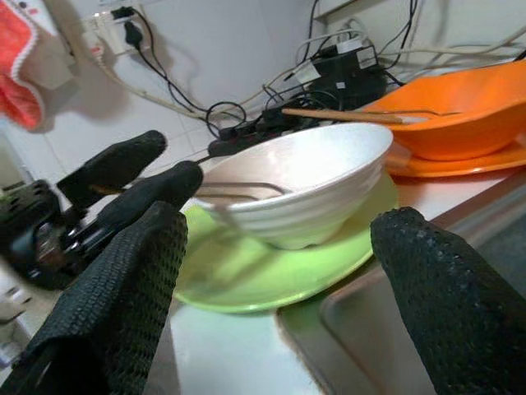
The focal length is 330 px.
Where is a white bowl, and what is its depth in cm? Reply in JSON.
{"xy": [329, 164], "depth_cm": 28.5}
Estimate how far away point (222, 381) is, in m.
0.173
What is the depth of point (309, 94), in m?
0.720
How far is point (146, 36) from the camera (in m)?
0.692
